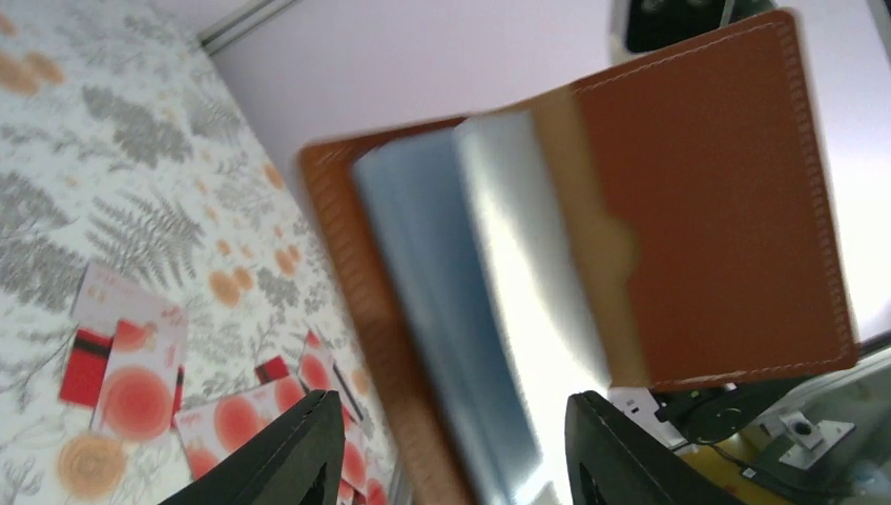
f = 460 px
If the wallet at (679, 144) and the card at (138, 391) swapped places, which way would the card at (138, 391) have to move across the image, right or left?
Right
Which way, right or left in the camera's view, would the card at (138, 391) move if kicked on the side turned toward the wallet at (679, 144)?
Left
